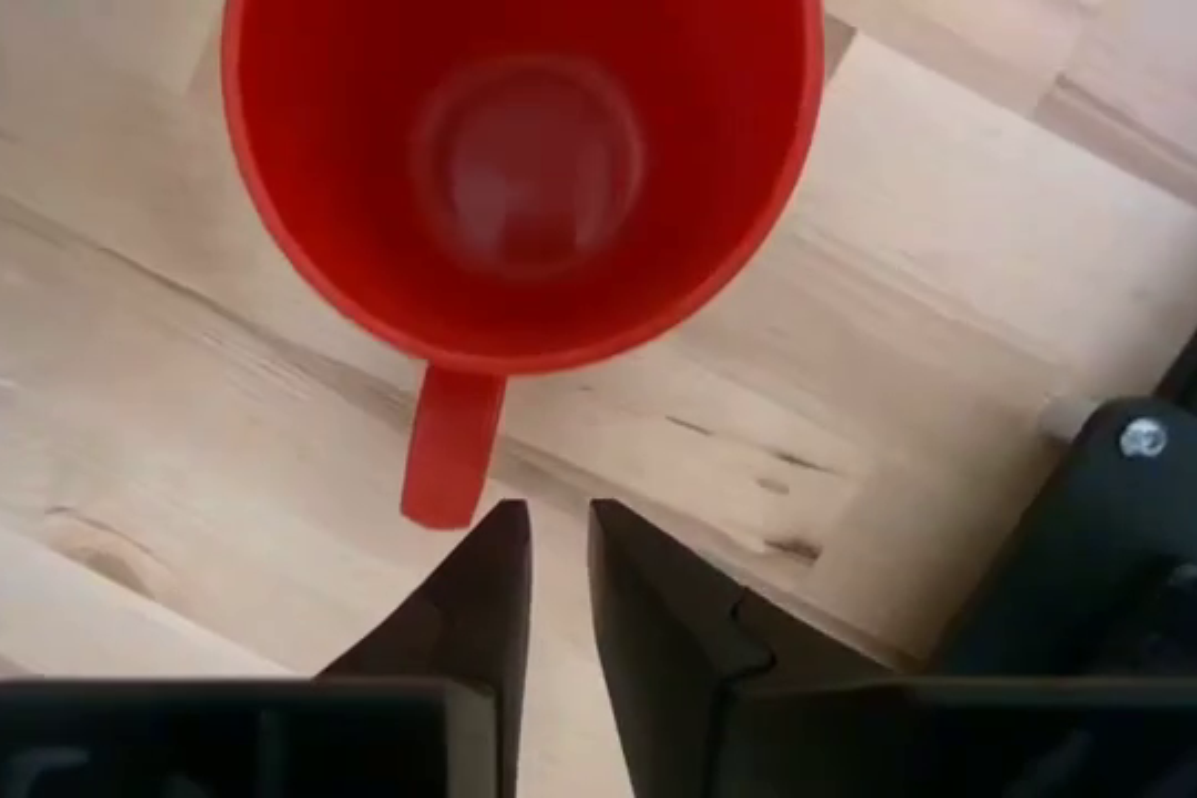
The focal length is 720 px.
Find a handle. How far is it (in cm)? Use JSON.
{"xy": [457, 406], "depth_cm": 12.4}
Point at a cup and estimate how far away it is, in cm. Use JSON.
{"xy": [522, 158], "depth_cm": 18.5}
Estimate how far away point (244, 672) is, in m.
0.22
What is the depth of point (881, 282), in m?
0.19
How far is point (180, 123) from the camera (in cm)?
19.2
